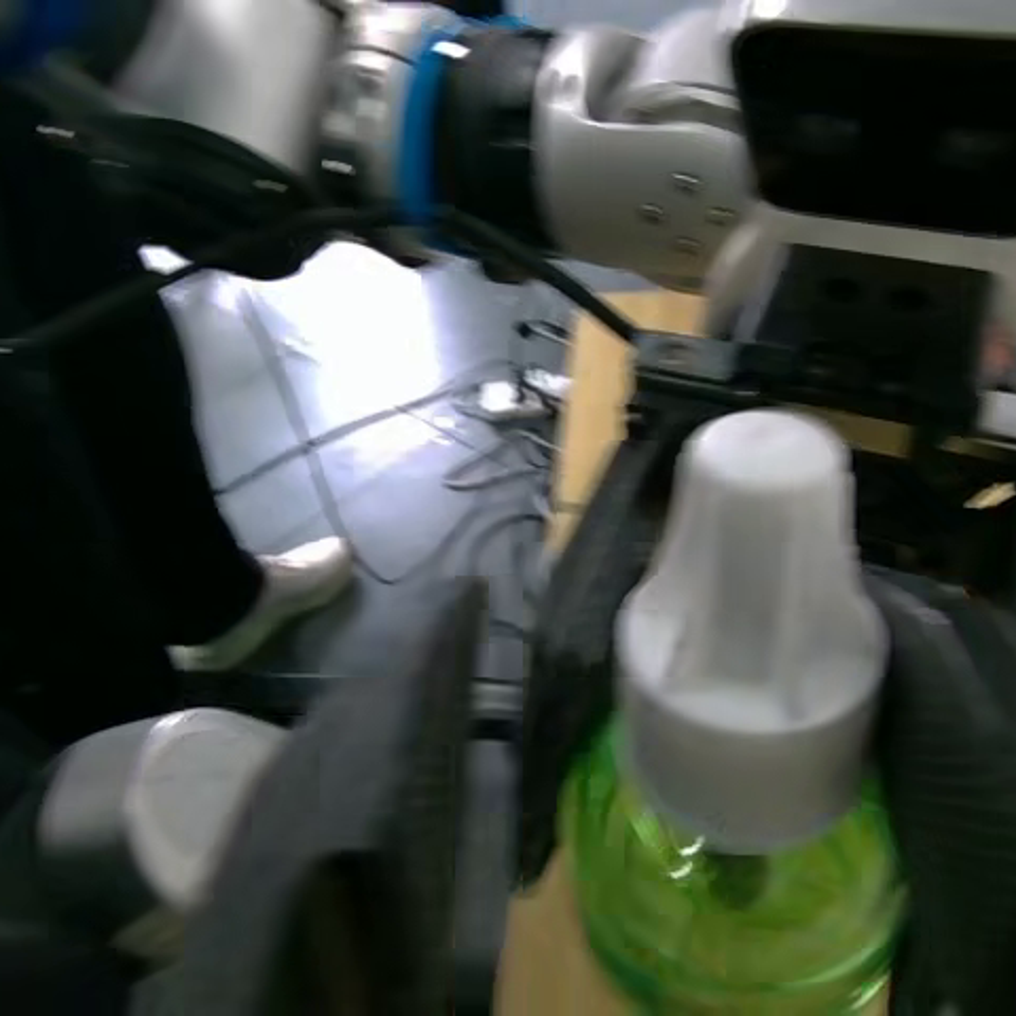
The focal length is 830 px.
Question: Teleop here, how wide is the white cap at (752, 636) so I can set the jaws?
Answer: 1.1 inches

Question: What's the z-distance of the white cap at (752, 636) from the camera?
Answer: 3.2 inches

Question: Give an estimate of the overall length of the white cap at (752, 636).
Answer: 1.8 inches

